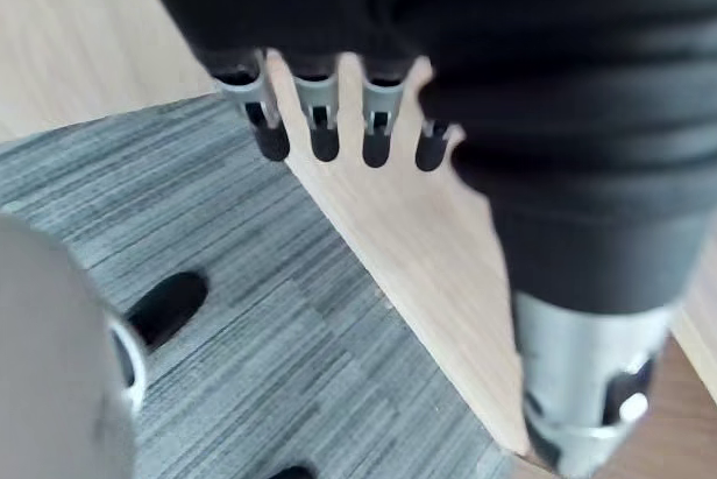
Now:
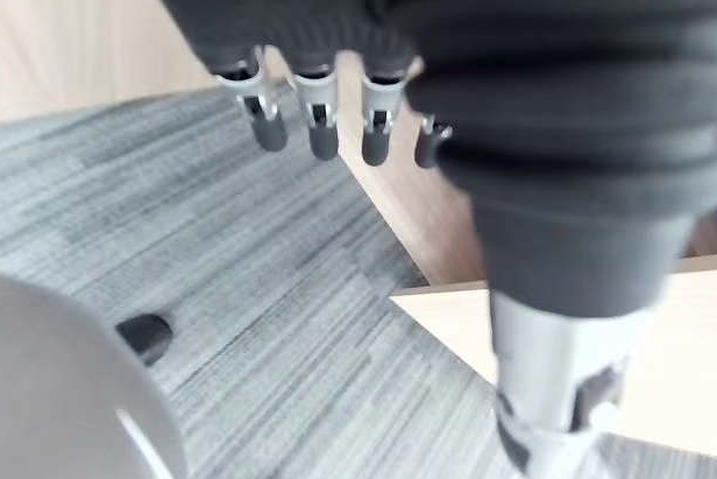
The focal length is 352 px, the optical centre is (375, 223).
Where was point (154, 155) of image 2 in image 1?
[66, 188]
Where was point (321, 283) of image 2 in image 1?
[261, 322]
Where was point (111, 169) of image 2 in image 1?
[18, 207]
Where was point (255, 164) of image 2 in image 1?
[186, 190]
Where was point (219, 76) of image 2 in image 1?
on the gripper
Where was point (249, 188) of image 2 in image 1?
[177, 217]
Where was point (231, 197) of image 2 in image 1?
[153, 229]
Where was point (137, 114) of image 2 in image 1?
[51, 145]
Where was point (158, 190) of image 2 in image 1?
[69, 226]
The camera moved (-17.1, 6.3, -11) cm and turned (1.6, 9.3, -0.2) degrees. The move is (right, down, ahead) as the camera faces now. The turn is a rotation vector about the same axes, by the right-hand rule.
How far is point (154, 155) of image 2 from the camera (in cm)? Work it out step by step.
Match in image 1: (66, 188)
Lens distortion: small
Without the rotation = (66, 188) rotated by (-1.6, -9.3, 0.2) degrees = (-52, 191)
Parallax in x = -52 - 154 = -206 px
Pixels from centre = -52 - 375 = -427 px
Depth = (focal length · move right - pixels from centre · move ahead) / parallax = (352 · (-17.1) - (-427) · (-11)) / (-206) = (-6019.2 - 4697) / (-206) = -10716.2 / (-206) = 52.0 cm
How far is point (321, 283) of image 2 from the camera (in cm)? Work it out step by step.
Match in image 1: (261, 322)
Lens distortion: small
Without the rotation = (261, 322) rotated by (-1.6, -9.3, 0.2) degrees = (192, 340)
Parallax in x = 192 - 321 = -129 px
Pixels from centre = 192 - 375 = -183 px
Depth = (focal length · move right - pixels from centre · move ahead) / parallax = (352 · (-17.1) - (-183) · (-11)) / (-129) = (-6019.2 - 2013) / (-129) = -8032.2 / (-129) = 62.3 cm
